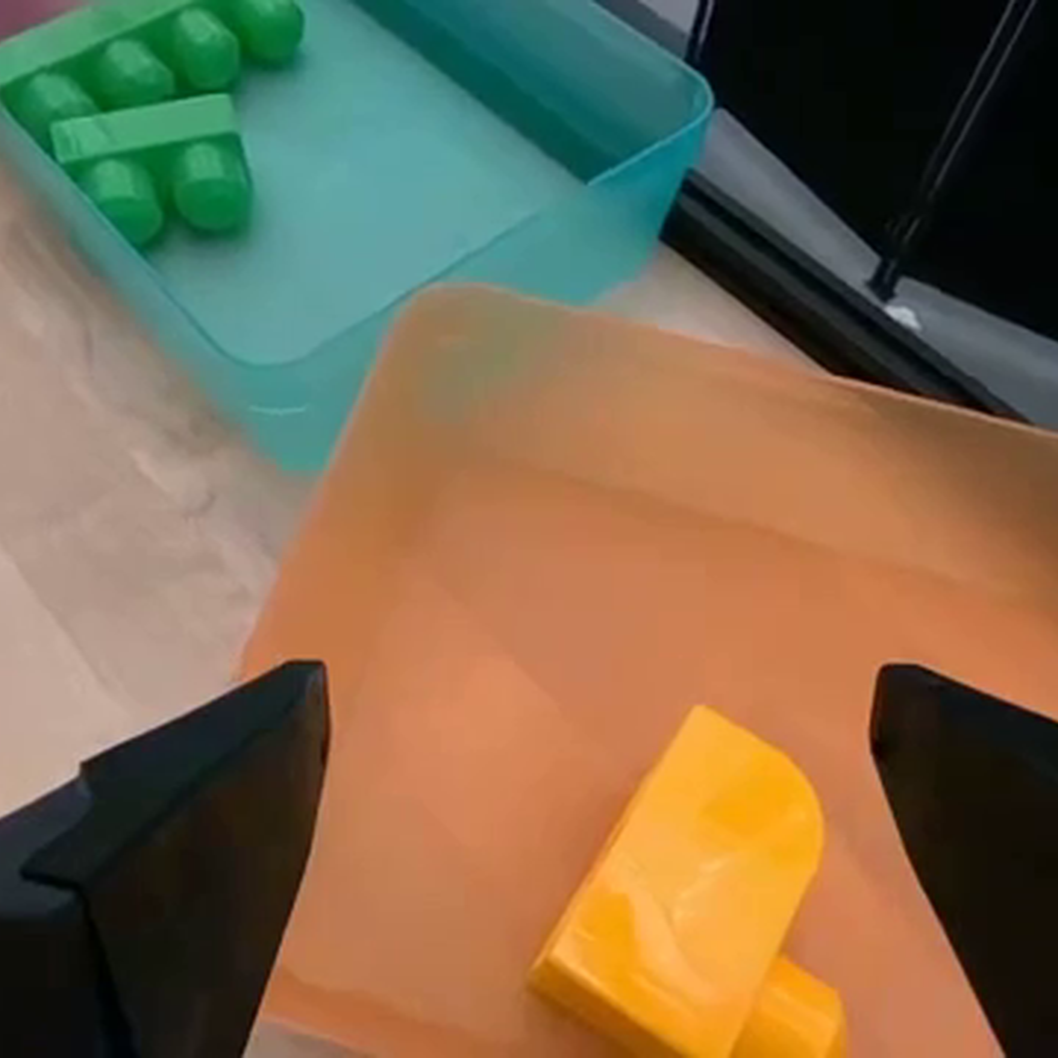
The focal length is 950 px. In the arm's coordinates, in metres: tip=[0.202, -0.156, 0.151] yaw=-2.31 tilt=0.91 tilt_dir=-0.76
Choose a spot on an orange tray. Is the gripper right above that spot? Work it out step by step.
Orange tray: at (1050, 648)
Spot straight below the gripper: (552, 926)
Gap right in the image ≈ 0.152 m
Gap up in the image ≈ 0.079 m
Image right, in the arm's axes = (cos(yaw), sin(yaw)) = (cos(-2.31), sin(-2.31)) = (-0.674, -0.739)
Image up, in the arm's axes = (-sin(yaw), cos(yaw)) = (0.739, -0.674)
Move = gap right · image right + gap up · image up = 0.152 · (-0.674, -0.739) + 0.079 · (0.739, -0.674) = (-0.044, -0.166) m
Goal = tip + move = (0.202, -0.156) + (-0.044, -0.166) = (0.158, -0.322) m
Distance to move = √((-0.044)² + (-0.166)²) = 0.172 m
Lined up (within 0.02 m)? 0.172 ≥ 0.02, so no
